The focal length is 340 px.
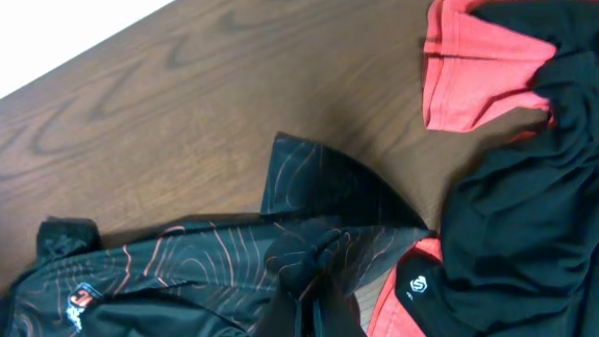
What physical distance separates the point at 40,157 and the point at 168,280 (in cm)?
27.7

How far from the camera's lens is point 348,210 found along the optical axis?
1.308 ft

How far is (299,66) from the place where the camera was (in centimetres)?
45.0

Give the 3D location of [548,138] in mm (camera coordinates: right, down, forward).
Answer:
(267, -32, 354)

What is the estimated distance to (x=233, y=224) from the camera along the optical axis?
427 mm

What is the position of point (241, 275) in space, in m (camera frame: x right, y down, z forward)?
(-0.070, 0.130, 0.410)

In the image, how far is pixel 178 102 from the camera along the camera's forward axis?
0.472m

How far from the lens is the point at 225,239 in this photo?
41.3 centimetres

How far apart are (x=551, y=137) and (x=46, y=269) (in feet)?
2.051

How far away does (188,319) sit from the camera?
40.3 centimetres

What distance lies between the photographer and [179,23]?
491mm

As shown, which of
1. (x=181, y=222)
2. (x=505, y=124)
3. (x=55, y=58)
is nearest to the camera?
(x=505, y=124)

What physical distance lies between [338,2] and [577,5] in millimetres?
279

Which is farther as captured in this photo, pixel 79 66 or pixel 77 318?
pixel 79 66

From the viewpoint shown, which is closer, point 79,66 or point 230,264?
point 230,264

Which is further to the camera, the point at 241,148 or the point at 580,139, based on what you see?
the point at 241,148

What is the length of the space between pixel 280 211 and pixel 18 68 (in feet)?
1.408

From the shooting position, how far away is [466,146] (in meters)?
0.398

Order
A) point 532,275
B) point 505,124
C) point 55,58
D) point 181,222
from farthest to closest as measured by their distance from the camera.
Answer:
point 55,58 > point 181,222 > point 505,124 > point 532,275

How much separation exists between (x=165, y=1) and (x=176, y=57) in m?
0.087

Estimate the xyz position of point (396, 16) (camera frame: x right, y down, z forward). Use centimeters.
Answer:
(12.7, -19.8, 43.8)

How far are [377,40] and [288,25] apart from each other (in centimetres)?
12.3

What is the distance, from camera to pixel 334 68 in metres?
0.441
